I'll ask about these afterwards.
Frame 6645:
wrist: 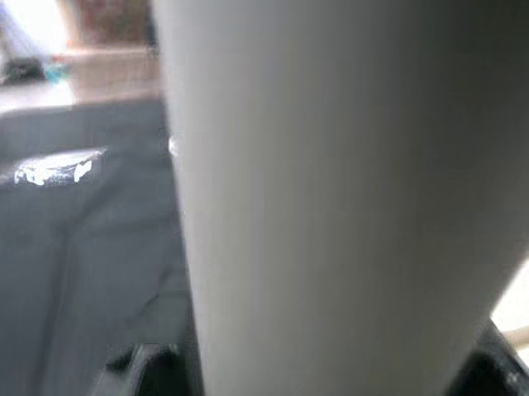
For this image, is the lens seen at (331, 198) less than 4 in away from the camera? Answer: yes
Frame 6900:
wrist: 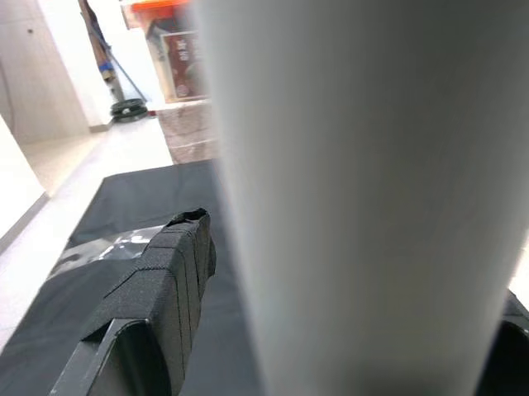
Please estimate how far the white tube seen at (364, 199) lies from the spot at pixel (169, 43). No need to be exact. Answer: 35 in
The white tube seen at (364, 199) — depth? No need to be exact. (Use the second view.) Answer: 2 in
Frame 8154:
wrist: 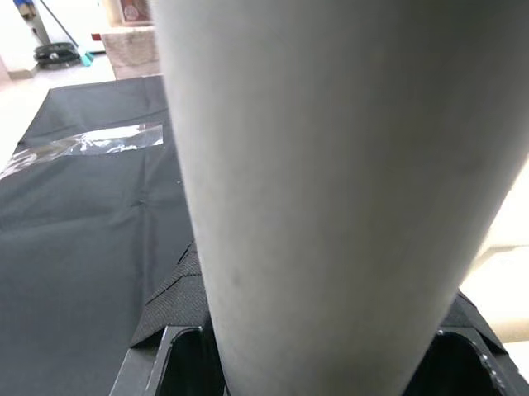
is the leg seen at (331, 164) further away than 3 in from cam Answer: no
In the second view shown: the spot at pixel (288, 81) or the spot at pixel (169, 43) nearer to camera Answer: the spot at pixel (288, 81)
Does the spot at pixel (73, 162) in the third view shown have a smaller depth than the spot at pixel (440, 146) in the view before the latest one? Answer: no
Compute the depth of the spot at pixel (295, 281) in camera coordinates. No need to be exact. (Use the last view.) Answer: 2 in
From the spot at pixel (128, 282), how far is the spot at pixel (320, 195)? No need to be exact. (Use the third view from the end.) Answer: 9 in
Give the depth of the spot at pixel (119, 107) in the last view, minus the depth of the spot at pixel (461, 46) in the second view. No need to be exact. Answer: 15 in
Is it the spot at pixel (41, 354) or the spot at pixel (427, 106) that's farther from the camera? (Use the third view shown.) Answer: the spot at pixel (41, 354)
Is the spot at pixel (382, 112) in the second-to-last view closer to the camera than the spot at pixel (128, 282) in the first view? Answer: yes
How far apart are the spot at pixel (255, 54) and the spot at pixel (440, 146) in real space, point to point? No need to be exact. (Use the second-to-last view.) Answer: 1 in
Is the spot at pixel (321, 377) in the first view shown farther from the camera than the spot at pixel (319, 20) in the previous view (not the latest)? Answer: yes
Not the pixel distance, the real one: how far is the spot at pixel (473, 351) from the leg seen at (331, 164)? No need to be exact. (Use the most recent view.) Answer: 2 in
